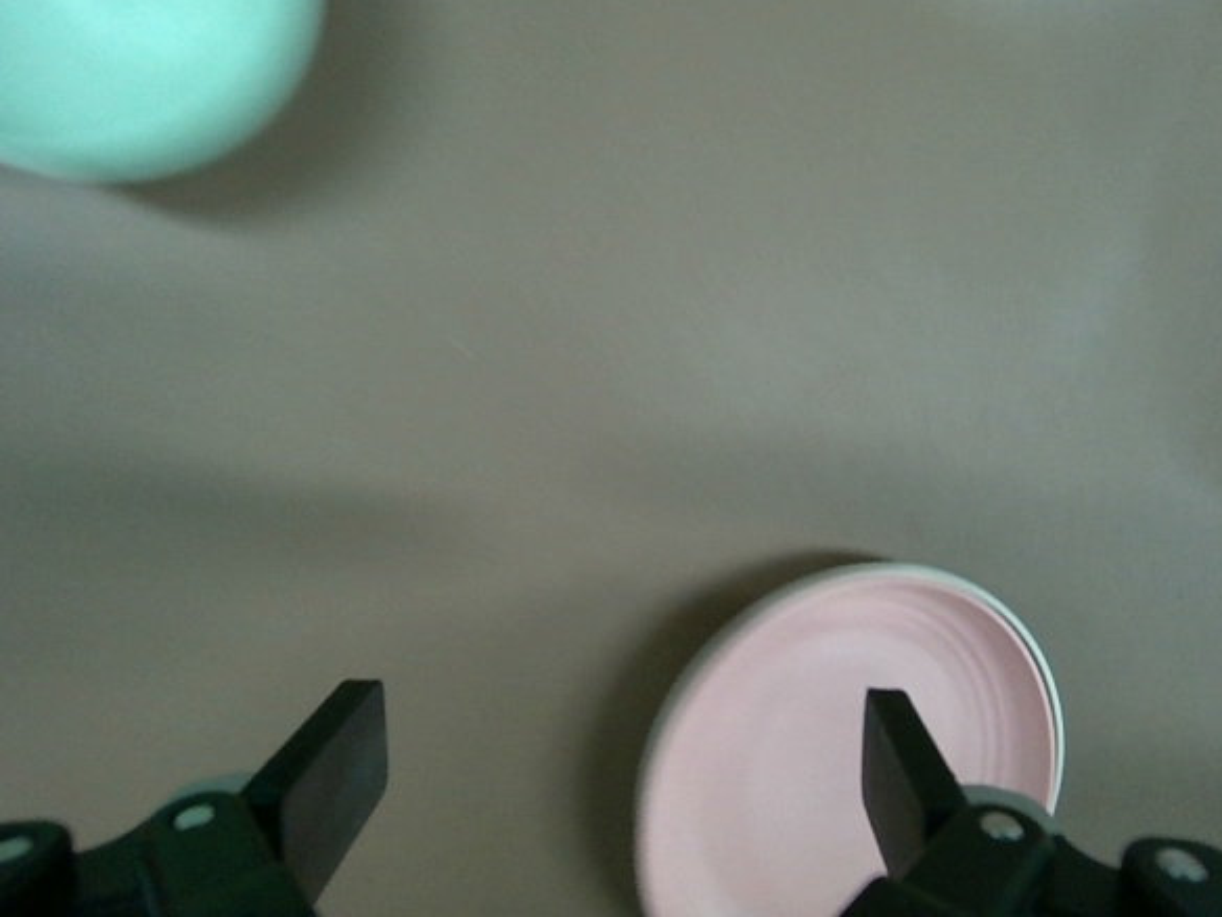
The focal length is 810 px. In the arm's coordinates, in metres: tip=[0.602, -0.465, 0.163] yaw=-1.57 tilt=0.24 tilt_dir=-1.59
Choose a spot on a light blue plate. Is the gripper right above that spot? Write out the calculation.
Light blue plate: pixel (160, 32)
Spot straight below the gripper: (550, 541)
Gap right in the image ≈ -0.123 m
Gap up in the image ≈ 0.183 m
Image right, in the arm's axes = (cos(yaw), sin(yaw)) = (cos(-1.57), sin(-1.57)) = (0.001, -1.000)
Image up, in the arm's axes = (-sin(yaw), cos(yaw)) = (1.000, 0.001)
Move = gap right × image right + gap up × image up = -0.123 × (0.001, -1.000) + 0.183 × (1.000, 0.001) = (0.183, 0.123) m
Target = tip + move = (0.602, -0.465) + (0.183, 0.123) = (0.785, -0.342) m
Length of the move = √(0.183² + 0.123²) = 0.220 m
Lined up (within 0.02 m)? 0.220 ≥ 0.02, so no
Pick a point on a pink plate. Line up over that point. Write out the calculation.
Pink plate: pixel (750, 813)
Spot straight below the gripper: (550, 541)
Gap right in the image ≈ 0.081 m
Gap up in the image ≈ -0.123 m
Image right, in the arm's axes = (cos(yaw), sin(yaw)) = (cos(-1.57), sin(-1.57)) = (0.001, -1.000)
Image up, in the arm's axes = (-sin(yaw), cos(yaw)) = (1.000, 0.001)
Move = gap right × image right + gap up × image up = 0.081 × (0.001, -1.000) + (-0.123) × (1.000, 0.001) = (-0.123, -0.081) m
Target = tip + move = (0.602, -0.465) + (-0.123, -0.081) = (0.479, -0.546) m
Length of the move = √((-0.123)² + (-0.081)²) = 0.147 m
Lined up before the move (within 0.02 m)? 0.147 ≥ 0.02, so no
